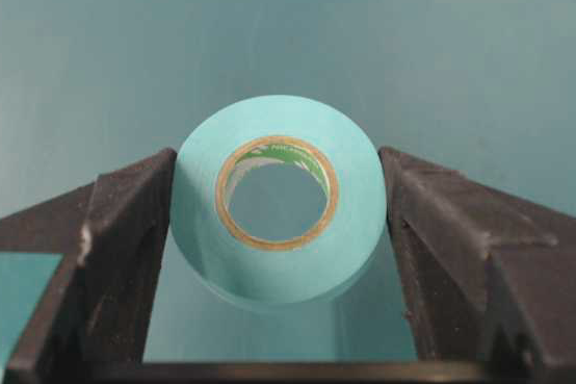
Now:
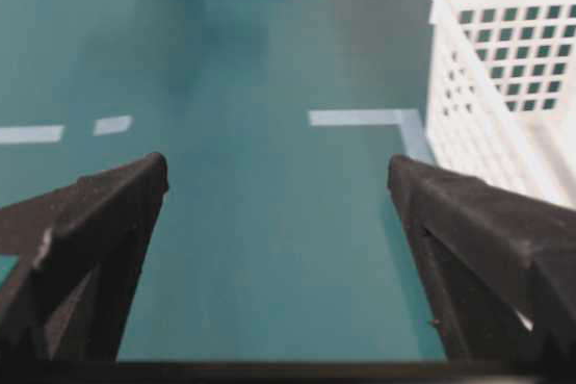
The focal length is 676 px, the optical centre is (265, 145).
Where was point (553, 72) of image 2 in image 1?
out of view
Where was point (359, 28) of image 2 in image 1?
out of view
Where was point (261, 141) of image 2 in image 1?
out of view
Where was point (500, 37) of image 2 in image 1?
out of view
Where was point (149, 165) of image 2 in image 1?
on the gripper
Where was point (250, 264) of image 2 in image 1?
hidden
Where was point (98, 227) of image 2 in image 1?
on the gripper
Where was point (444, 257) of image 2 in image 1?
on the gripper
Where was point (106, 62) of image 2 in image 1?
out of view
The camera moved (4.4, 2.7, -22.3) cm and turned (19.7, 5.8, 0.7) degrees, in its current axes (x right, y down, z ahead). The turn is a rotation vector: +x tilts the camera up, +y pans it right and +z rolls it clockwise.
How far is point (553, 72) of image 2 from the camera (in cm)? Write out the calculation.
Match in image 1: out of view, so can't triangulate
Depth by eye: about 51.3 cm
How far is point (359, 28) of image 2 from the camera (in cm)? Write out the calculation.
Match in image 1: out of view, so can't triangulate
Depth by eye: about 62.8 cm
